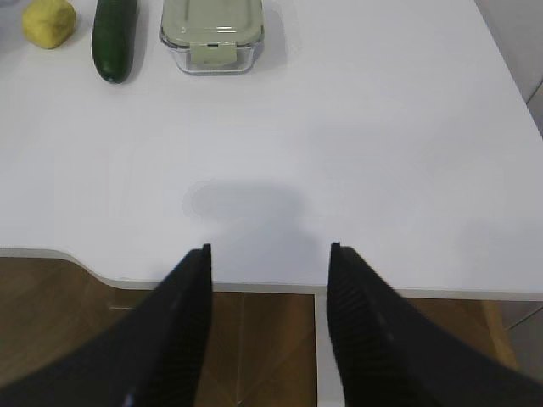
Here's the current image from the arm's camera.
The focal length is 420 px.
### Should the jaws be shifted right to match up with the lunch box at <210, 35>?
no

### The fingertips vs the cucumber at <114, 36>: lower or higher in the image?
lower

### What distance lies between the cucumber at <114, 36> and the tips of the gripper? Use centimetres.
41.0 centimetres

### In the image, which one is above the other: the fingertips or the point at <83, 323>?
the fingertips

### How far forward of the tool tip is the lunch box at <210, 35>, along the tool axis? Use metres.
0.342 metres

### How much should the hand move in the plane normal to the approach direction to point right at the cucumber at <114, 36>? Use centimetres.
15.7 centimetres left, 3.6 centimetres up

